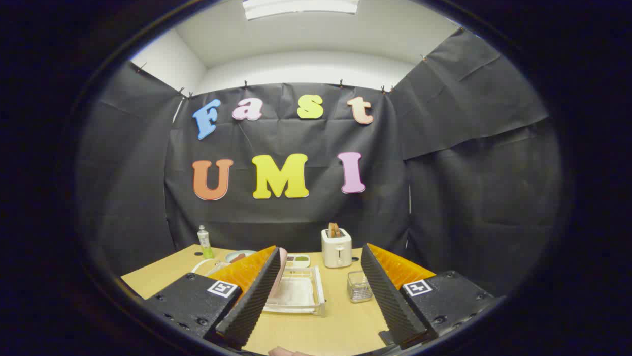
Query: In this picture, how far from the camera is the white toaster at (336, 247)? Report lengths in cm. Leave out the unit.
Result: 61.9
Query: In this picture, how far from the camera is point (263, 187)? Report lengths in cm. Leave out the unit.
Result: 97.1
Query: In this picture, how far from the camera is point (286, 131)? Report lengths in cm. Leave out the unit.
Result: 103.9
Query: In this picture, how far from the camera is the green bottle at (204, 242)? Report lengths in cm. Leave out the unit.
Result: 61.1
Query: In this picture, how far from the camera is point (447, 107)? Report lengths in cm. Leave out the unit.
Result: 58.1
